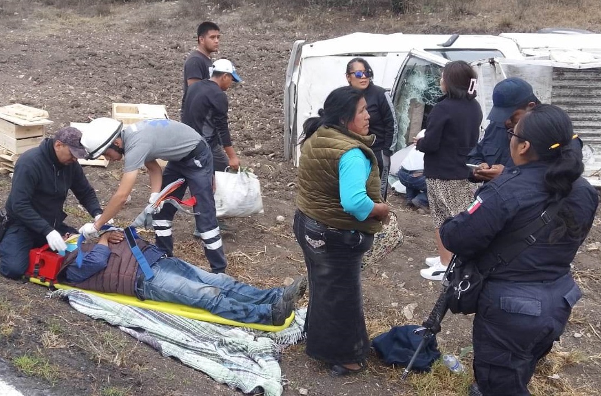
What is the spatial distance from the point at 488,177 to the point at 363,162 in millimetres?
1053

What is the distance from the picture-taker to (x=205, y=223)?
5035mm

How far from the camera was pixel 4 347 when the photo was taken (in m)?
3.47

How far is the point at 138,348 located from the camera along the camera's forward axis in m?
3.81

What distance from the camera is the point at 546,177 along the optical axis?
281 cm

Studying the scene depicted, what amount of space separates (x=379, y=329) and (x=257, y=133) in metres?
5.29

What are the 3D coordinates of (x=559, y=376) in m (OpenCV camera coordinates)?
(1.69, 1.17, 4.08)

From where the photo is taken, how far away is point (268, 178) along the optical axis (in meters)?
8.02

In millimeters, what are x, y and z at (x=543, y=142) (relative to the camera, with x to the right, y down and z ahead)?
(1100, -252, 2836)

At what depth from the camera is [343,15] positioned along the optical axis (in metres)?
16.5

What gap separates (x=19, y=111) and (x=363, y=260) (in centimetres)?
478

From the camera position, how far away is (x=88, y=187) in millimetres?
4895

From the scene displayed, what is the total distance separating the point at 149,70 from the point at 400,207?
6694mm

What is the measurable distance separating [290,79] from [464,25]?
799cm

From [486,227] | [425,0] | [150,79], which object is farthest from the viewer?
[425,0]

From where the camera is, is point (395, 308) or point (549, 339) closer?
point (549, 339)

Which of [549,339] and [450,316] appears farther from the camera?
[450,316]

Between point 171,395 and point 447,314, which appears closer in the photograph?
point 171,395

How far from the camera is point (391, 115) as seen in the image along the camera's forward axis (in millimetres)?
5484

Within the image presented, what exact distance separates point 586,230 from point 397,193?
15.3 feet

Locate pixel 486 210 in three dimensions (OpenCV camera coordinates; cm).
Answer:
(85, 6, 287)

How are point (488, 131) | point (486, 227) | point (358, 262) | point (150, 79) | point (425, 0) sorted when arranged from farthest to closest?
1. point (425, 0)
2. point (150, 79)
3. point (488, 131)
4. point (358, 262)
5. point (486, 227)

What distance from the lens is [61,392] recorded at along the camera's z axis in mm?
3160
